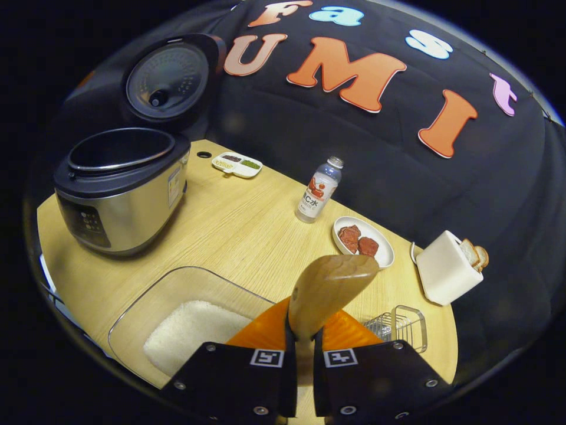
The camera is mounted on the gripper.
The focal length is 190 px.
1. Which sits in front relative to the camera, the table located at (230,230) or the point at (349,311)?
The closer one is the point at (349,311).
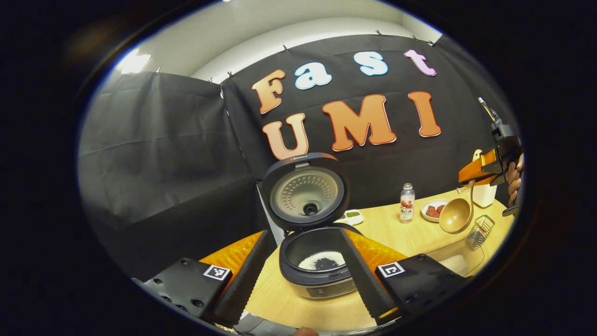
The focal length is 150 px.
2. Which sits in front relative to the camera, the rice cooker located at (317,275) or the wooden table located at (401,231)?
The closer one is the rice cooker.
